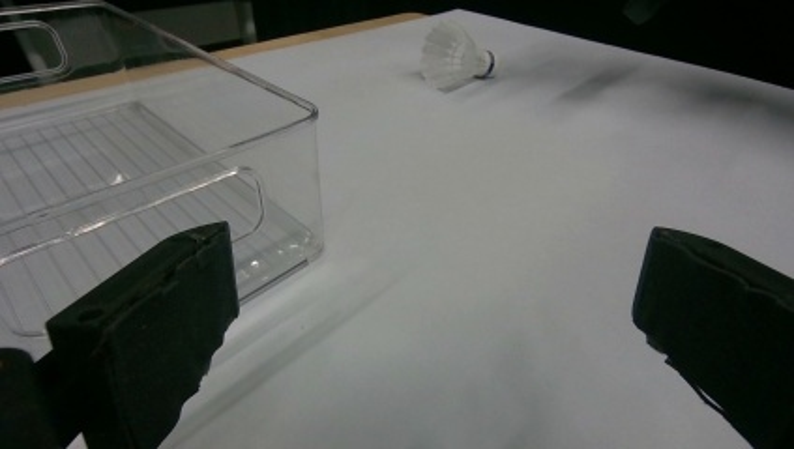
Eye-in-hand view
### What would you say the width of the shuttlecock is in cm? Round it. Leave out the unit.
6

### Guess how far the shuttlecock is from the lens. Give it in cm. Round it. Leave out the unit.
40

